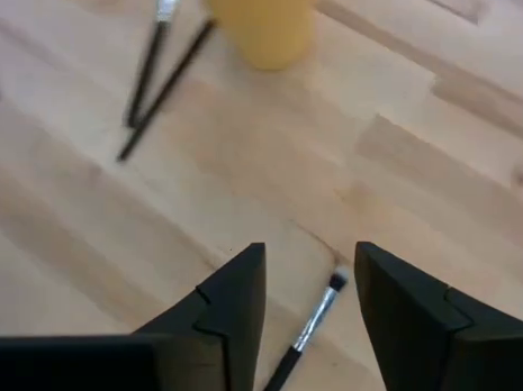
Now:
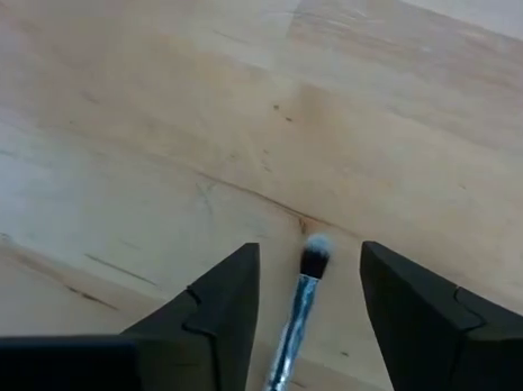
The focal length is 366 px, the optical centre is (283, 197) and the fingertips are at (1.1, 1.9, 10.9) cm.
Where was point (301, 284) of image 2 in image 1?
[326, 292]
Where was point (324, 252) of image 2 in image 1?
[345, 277]
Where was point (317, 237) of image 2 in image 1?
[343, 267]
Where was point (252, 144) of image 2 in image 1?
[318, 208]
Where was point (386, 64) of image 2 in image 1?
[410, 180]
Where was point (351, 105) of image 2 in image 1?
[382, 199]
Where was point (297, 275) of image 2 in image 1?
[326, 287]
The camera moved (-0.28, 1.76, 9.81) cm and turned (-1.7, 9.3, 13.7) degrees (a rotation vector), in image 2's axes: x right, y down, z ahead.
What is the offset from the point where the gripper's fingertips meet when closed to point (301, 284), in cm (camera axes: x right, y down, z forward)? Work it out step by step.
Match in image 1: (326, 292)
Lens distortion: small, but the point shifts too little to triangulate reliably
Depth by eye ≈ 12.2 cm
Right of the camera = (x - centre x) * depth / focal length = (301 - 283) * 12.2 / 366 = 0.6 cm
Down from the camera = (y - centre y) * depth / focal length = (284 - 197) * 12.2 / 366 = 2.9 cm
From the fingertips = (right, down, depth) - fingertips = (0.6, 2.9, 12.2) - (1.1, 1.9, 10.9) = (-0.5, 1.0, 1.3) cm
Between the fingers? maybe
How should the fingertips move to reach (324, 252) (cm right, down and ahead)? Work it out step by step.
Match in image 1: (345, 277)
Lens distortion: small
Without the rotation = (345, 277) rotated by (1.7, -9.3, -13.7) degrees = (301, 255)
Disparity in x = 301 - 324 = -23 px
Pixels from centre = 301 - 283 = 18 px
Depth = (focal length * move right - pixels from centre * move ahead) / disparity = (366 * (-0.28) - 18 * 9.81) / (-23) = (-102.48 - 176.58) / (-23) = -279.06 / (-23) = 12.1 cm
Right of the camera = (x - centre x) * depth / focal length = (324 - 283) * 12.1 / 366 = 1.4 cm
Down from the camera = (y - centre y) * depth / focal length = (252 - 197) * 12.1 / 366 = 1.8 cm
From the fingertips = (right, down, depth) - fingertips = (1.4, 1.8, 12.1) - (1.1, 1.9, 10.9) = (0.3, -0.1, 1.2) cm
Between the fingers? maybe
